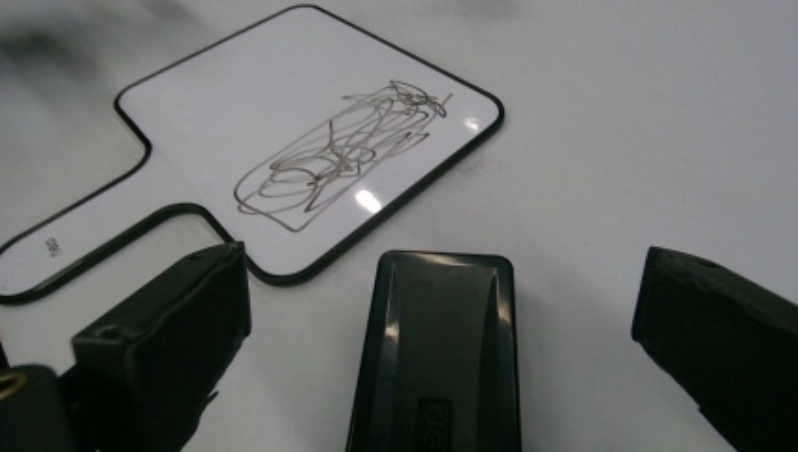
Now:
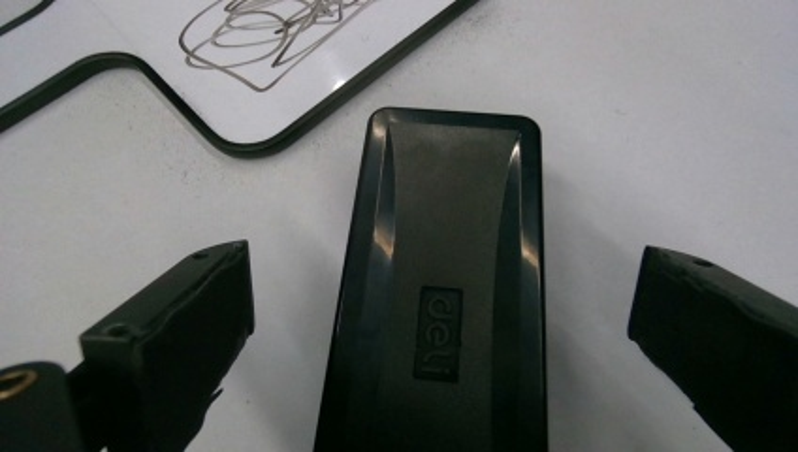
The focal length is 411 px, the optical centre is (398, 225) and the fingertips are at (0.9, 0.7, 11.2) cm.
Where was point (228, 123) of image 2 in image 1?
[268, 258]
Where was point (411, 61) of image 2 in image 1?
[414, 204]
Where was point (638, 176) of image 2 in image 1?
[606, 297]
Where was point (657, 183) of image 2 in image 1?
[623, 303]
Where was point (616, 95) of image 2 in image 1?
[583, 228]
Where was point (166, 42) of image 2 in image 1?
[224, 194]
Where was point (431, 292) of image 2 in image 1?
[427, 403]
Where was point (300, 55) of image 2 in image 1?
[327, 202]
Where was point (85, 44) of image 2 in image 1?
[163, 197]
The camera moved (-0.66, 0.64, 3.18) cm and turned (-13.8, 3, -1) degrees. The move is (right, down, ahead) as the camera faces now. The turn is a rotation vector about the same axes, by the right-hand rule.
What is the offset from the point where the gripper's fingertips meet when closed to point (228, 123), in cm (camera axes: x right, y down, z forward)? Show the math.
Match in image 1: (268, 258)
Lens distortion: small
Without the rotation = (268, 258) rotated by (13.8, -3, 1) degrees = (243, 155)
Disparity in y = 155 − 123 = 32 px
Pixels from centre = 155 − 225 = -70 px
Depth = (focal length × move down − pixels from centre × move ahead) / disparity = (411 × 0.64 − (-70) × 3.18) / 32 = (263.04 − (-222.6)) / 32 = 485.64 / 32 = 15.2 cm
Right of the camera = (x − centre x) × depth / focal length = (228 − 398) × 15.2 / 411 = -6.3 cm
Down from the camera = (y − centre y) × depth / focal length = (123 − 225) × 15.2 / 411 = -3.8 cm
From the fingertips = (right, down, depth) − fingertips = (-6.3, -3.8, 15.2) − (0.9, 0.7, 11.2) = (-7.2, -4.5, 4.0) cm
Is that point where the fingertips would close? no
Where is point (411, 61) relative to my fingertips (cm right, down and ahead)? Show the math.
Match in image 1: (414, 204)
Lens distortion: small
Without the rotation = (414, 204) rotated by (13.8, -3, 1) degrees = (394, 102)
Disparity in y = 102 − 61 = 41 px
Pixels from centre = 102 − 225 = -123 px
Depth = (focal length × move down − pixels from centre × move ahead) / disparity = (411 × 0.64 − (-123) × 3.18) / 41 = (263.04 − (-391.14)) / 41 = 654.18 / 41 = 16.0 cm
Right of the camera = (x − centre x) × depth / focal length = (411 − 398) × 16.0 / 411 = 0.5 cm
Down from the camera = (y − centre y) × depth / focal length = (61 − 225) × 16.0 / 411 = -6.4 cm
From the fingertips = (right, down, depth) − fingertips = (0.5, -6.4, 16.0) − (0.9, 0.7, 11.2) = (-0.4, -7.1, 4.8) cm
Is that point where the fingertips would close? no
